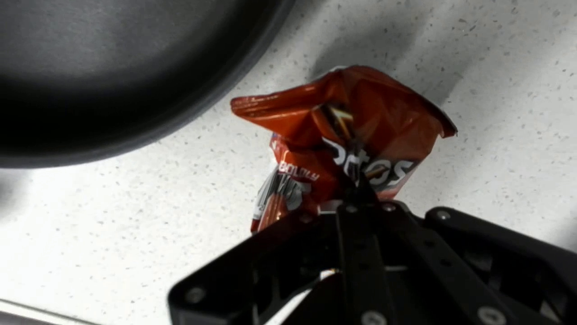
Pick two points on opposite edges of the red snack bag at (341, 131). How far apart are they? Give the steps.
Actual size: about 5.1 cm
Opposite edges: (327, 73), (354, 181)
Size in pixels = sqrt((354 - 327)^2 + (181 - 73)^2) = 111 px
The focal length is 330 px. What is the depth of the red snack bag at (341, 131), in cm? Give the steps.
Depth = focal length * actual size / size in pixels = 330 * 5.1 / 111 = 15.2 cm
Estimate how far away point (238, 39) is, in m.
0.165
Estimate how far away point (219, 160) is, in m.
0.230
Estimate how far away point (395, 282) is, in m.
0.090
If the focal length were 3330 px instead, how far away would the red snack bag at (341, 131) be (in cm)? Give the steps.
Depth = focal length * actual size / size in pixels = 3330 * 5.1 / 111 = 153.0 cm
